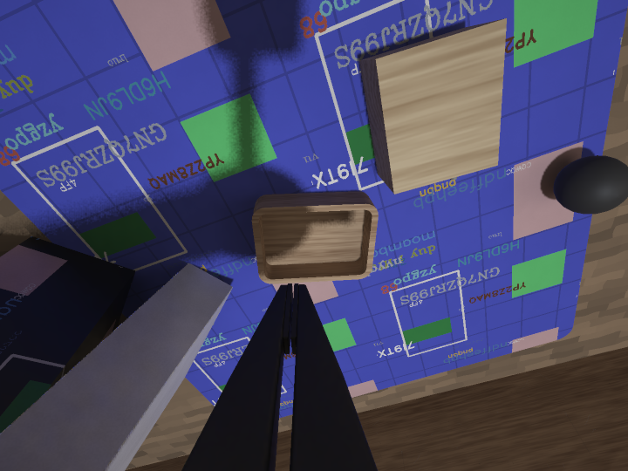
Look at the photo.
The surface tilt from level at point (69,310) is 90°.
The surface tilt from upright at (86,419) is 0°.
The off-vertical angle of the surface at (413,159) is 90°.
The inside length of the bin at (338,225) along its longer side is 7.6 cm.
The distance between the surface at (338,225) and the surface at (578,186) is 15.9 cm.
